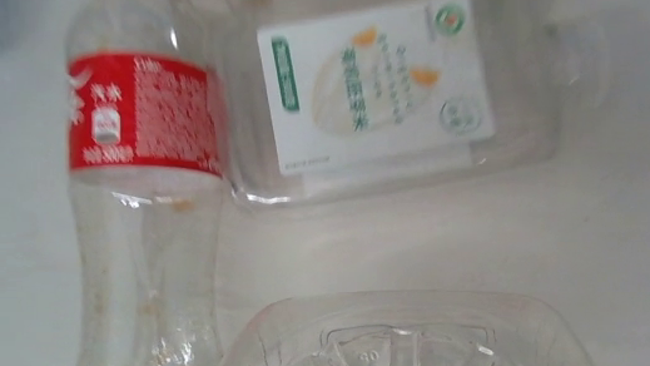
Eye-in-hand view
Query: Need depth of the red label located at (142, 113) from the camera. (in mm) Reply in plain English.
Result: Roughly 189 mm.
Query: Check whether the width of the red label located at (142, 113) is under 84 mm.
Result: Yes.
